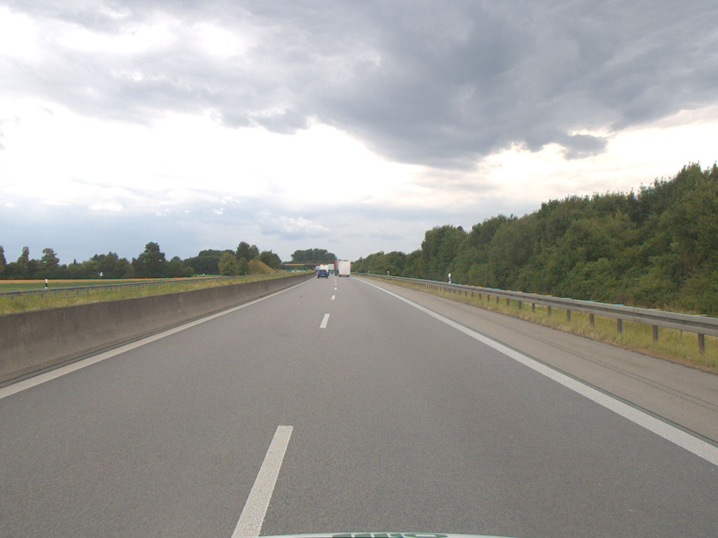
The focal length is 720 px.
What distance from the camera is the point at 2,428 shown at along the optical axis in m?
6.81

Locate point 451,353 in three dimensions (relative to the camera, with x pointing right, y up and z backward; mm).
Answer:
(1678, -1469, -13184)

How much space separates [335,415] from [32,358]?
17.7ft

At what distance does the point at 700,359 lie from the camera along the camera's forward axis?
12.0m

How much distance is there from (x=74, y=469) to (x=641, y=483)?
418 cm

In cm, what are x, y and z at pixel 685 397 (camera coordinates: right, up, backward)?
(393, -147, -877)

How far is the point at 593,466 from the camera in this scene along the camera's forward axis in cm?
572

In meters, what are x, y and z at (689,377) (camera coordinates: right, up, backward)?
(4.75, -1.49, -10.47)

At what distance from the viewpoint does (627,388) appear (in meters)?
9.49

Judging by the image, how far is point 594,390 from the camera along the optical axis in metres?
9.28

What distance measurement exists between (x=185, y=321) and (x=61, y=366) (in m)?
9.26

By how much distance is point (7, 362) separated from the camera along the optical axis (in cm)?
979

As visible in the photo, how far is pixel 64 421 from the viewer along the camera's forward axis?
7.22 metres

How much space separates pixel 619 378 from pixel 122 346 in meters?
8.92

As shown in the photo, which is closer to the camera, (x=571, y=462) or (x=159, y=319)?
(x=571, y=462)

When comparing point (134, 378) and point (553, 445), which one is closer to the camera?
point (553, 445)

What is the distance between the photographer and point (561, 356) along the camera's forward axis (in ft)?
42.4

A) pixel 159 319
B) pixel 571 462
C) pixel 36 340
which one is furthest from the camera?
pixel 159 319

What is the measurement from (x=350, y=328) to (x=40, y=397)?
34.8ft

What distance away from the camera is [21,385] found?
30.5 ft

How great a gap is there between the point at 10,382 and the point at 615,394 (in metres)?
7.79

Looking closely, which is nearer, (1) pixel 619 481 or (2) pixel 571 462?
(1) pixel 619 481

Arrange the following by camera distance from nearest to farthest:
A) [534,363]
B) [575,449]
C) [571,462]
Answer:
[571,462] < [575,449] < [534,363]
